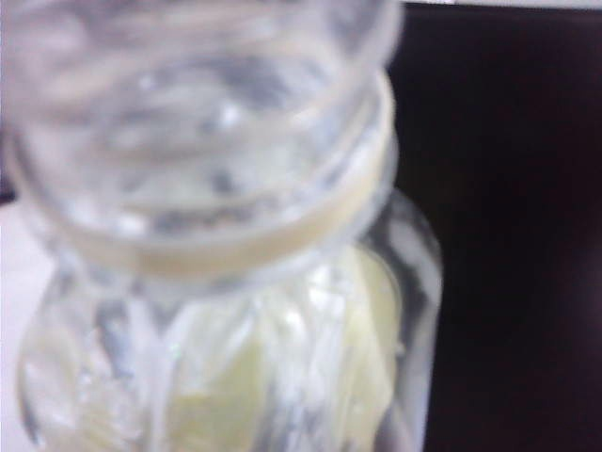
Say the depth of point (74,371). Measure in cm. Roughly 17.2 centimeters.
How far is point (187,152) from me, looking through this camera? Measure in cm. Roughly 23.2 centimeters.
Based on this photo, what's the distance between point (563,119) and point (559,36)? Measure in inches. Roughly 1.4 inches.
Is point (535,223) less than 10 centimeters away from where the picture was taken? No.
